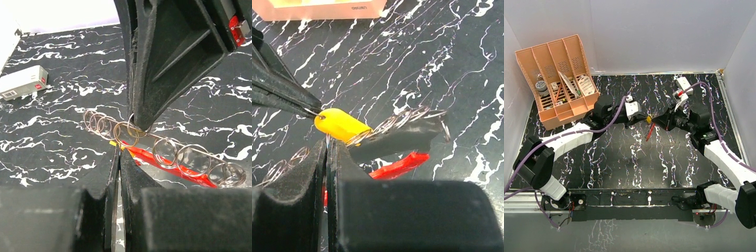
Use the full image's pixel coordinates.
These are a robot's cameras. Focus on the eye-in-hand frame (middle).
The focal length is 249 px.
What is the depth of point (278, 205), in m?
0.037
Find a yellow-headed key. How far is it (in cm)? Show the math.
Pixel: (340, 124)
Opposite edges: (318, 114), (362, 136)
Apparent span = √((362 - 318)² + (136 - 114)²) = 49 px
Actual span ≈ 3.2 cm
Distance from the camera = focal length × actual span / apparent span = 249 × 3.2 / 49 = 16.3 cm
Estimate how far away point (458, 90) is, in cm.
33.5
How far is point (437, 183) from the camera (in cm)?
3.4
